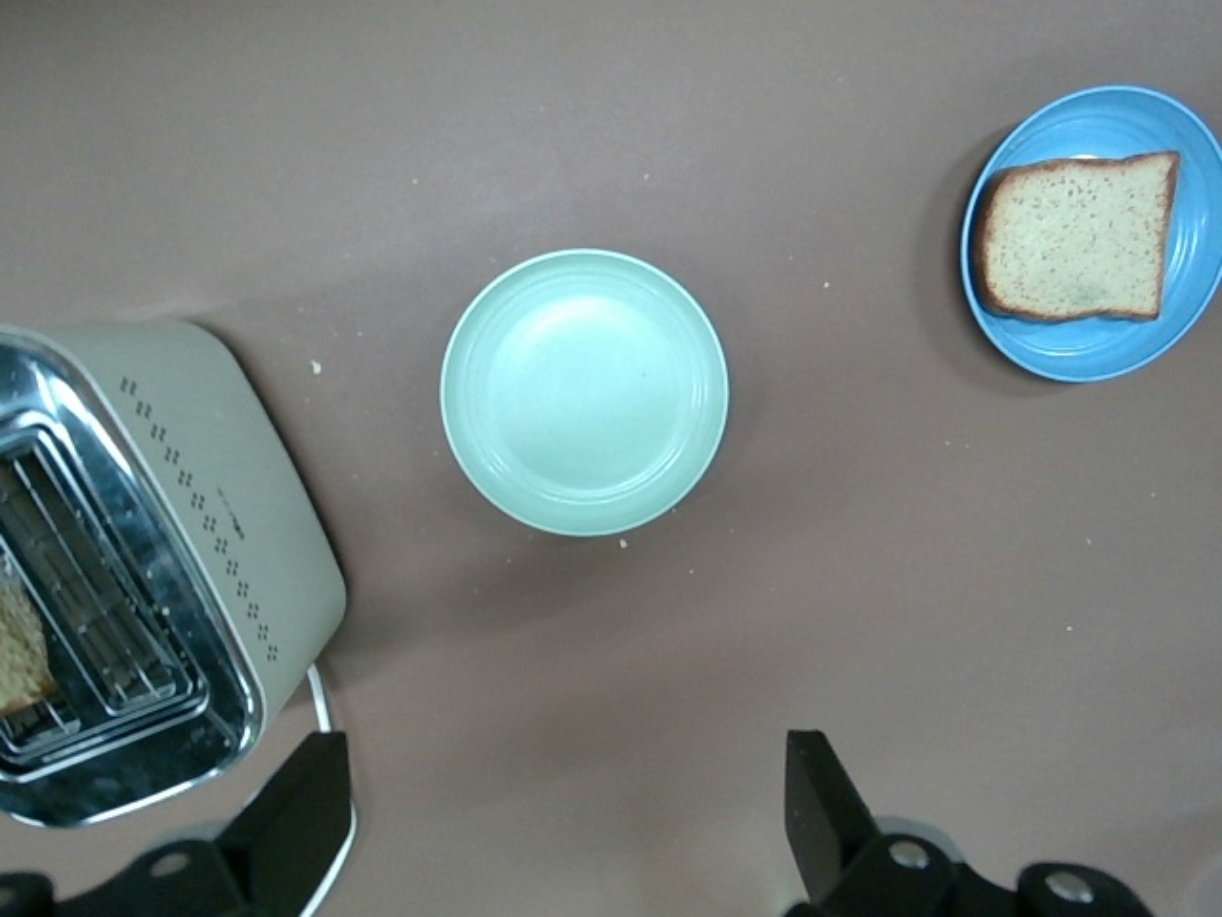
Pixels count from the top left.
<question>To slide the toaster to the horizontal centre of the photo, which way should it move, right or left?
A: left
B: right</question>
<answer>B</answer>
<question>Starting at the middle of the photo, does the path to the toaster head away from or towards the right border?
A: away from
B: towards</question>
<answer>A</answer>
